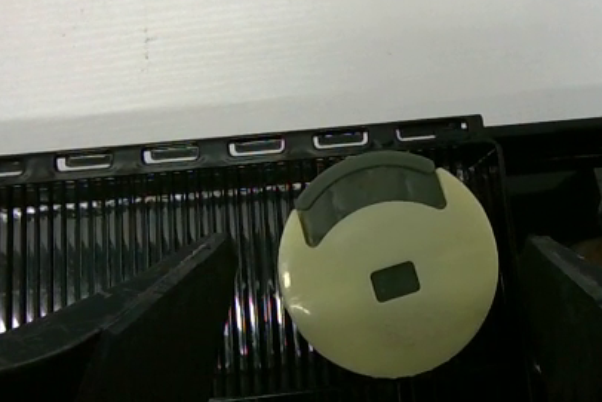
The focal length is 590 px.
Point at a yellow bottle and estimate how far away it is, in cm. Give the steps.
Pixel: (387, 284)
Endpoints: (309, 186), (466, 343)
Apparent size = √((466 - 309)² + (343 - 186)²) = 222 px
True size ≈ 4.6 cm
Depth = focal length × true size / apparent size = 590 × 4.6 / 222 = 12.2 cm
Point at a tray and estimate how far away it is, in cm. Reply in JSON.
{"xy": [55, 235], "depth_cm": 21.7}
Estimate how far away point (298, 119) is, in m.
0.241
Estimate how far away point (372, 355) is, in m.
0.118
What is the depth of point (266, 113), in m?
0.241
